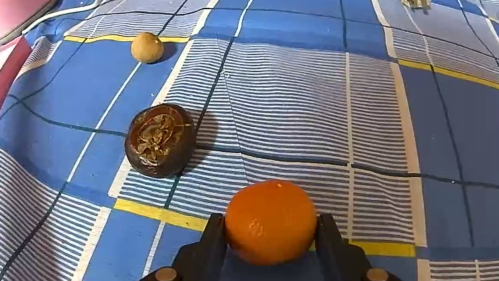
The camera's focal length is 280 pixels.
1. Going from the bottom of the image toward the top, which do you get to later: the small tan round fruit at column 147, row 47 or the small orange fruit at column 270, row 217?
the small tan round fruit
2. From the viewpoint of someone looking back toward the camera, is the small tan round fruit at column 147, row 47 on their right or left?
right
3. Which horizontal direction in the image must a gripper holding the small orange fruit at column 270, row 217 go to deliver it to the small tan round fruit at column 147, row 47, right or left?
left
